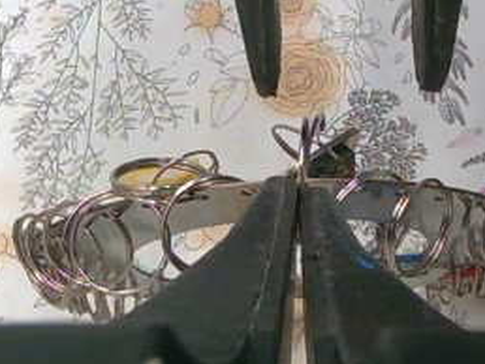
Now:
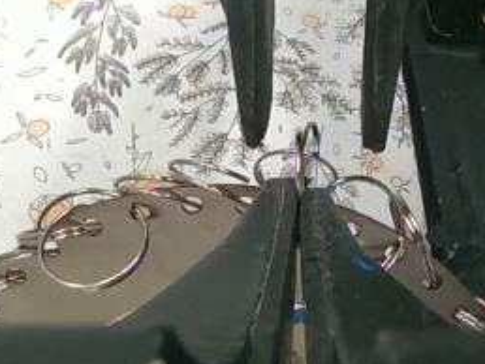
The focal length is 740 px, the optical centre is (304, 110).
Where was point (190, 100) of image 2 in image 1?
out of view
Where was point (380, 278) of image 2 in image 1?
on the gripper
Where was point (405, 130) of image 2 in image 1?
out of view
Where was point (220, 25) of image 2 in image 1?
out of view
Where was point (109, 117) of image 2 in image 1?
out of view
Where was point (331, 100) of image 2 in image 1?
out of view
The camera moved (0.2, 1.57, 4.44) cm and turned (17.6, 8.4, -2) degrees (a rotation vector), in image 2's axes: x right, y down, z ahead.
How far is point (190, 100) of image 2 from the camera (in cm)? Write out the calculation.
Match in image 1: out of view, so can't triangulate
Depth by eye ≈ 34.2 cm
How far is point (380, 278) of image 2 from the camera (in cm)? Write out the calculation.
Match in image 1: it moves with the camera, so can't triangulate
Depth by eye ≈ 9.4 cm
